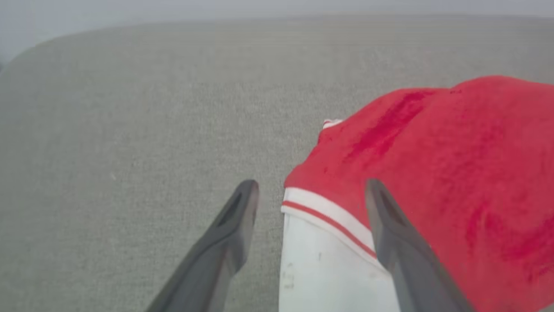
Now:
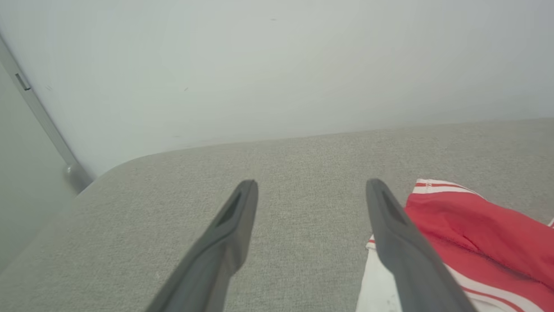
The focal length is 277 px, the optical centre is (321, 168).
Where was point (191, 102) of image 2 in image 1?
out of view
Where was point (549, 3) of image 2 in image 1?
out of view
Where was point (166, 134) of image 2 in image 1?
[84, 8]
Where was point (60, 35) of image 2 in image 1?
out of view
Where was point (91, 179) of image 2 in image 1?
out of view
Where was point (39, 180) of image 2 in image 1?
out of view
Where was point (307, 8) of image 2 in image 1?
out of view
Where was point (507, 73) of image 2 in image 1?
out of view
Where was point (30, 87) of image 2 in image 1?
out of view
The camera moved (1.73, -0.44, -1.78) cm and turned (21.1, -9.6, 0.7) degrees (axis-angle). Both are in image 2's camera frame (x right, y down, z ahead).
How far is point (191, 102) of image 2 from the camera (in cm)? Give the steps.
In image 1: out of view, so can't triangulate
Depth by eye ≈ 59.6 cm
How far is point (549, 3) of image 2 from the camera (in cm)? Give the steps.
In image 1: out of view, so can't triangulate
Depth by eye ≈ 52.3 cm
